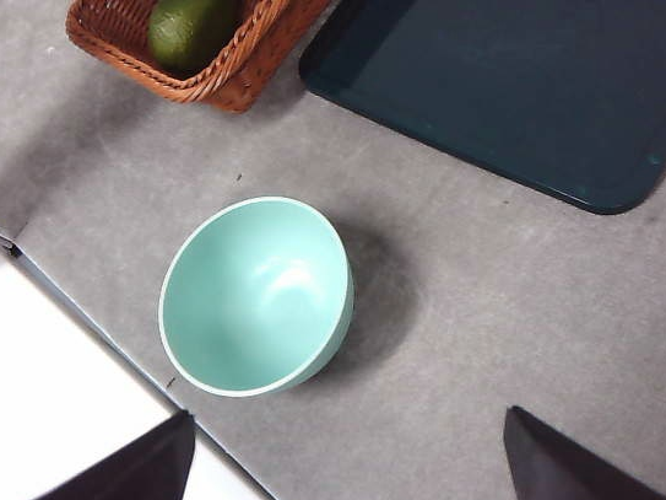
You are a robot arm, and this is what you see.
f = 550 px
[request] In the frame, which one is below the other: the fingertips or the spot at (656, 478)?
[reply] the spot at (656, 478)
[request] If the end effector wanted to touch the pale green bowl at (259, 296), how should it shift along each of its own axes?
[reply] left by 0.061 m; down by 0.064 m; forward by 0.240 m
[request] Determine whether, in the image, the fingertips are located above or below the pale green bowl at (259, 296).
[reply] below
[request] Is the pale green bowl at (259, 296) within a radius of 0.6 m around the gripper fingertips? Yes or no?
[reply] yes
